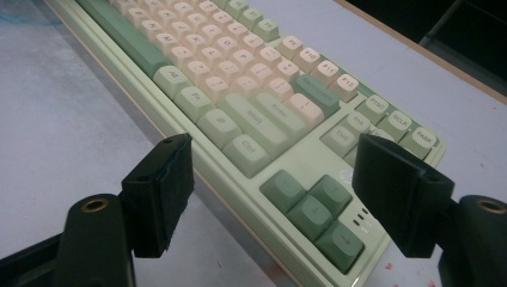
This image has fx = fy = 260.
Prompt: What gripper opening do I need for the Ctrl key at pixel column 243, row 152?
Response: 23 mm.

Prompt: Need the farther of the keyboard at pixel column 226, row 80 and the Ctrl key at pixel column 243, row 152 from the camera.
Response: The keyboard.

